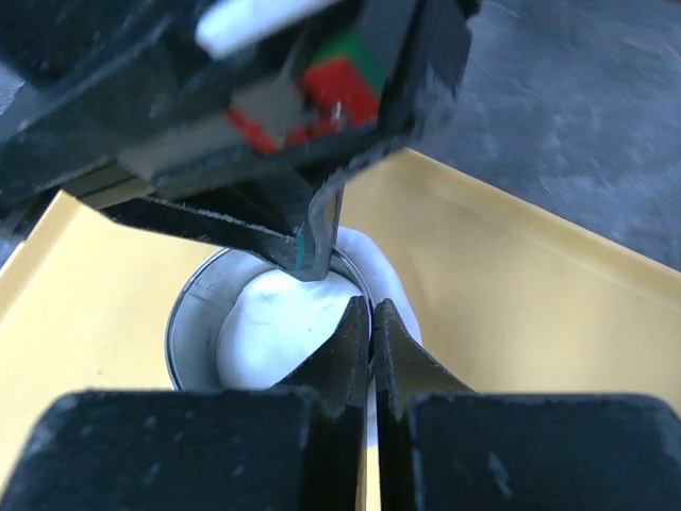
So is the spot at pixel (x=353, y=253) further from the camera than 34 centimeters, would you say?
No
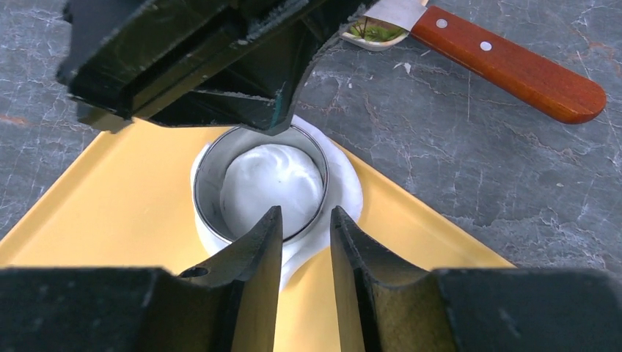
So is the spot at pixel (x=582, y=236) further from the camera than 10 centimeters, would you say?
Yes
